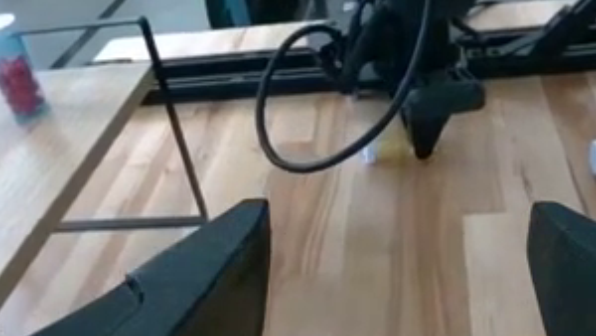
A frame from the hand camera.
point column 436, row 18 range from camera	18.0 in
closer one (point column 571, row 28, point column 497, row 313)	point column 497, row 313
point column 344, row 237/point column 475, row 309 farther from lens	point column 344, row 237
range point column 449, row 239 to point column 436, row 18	6.3 in
